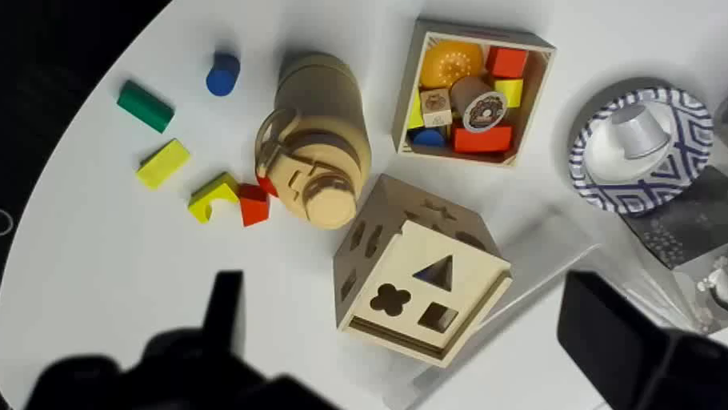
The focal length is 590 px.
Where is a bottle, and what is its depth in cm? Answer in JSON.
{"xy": [312, 146], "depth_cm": 45.2}
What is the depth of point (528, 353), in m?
0.826
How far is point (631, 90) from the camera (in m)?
0.634
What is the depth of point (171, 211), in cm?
75.1
